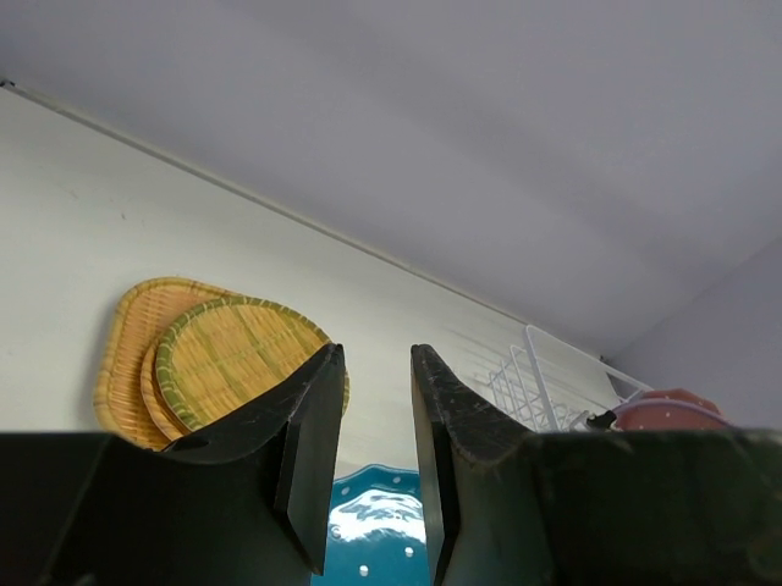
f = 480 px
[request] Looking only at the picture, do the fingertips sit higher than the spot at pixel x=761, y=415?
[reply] yes
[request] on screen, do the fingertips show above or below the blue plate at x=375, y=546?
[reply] above
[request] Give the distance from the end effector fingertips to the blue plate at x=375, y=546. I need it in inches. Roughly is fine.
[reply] 13 inches
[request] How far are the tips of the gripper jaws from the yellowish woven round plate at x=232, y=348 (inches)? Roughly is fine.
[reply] 13 inches
